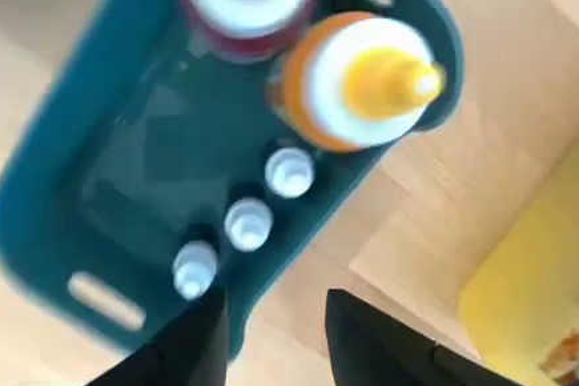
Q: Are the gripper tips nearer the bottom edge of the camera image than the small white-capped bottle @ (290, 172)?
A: yes
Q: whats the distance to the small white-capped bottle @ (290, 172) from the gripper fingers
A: roughly 0.063 m
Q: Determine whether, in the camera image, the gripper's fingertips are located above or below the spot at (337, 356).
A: above
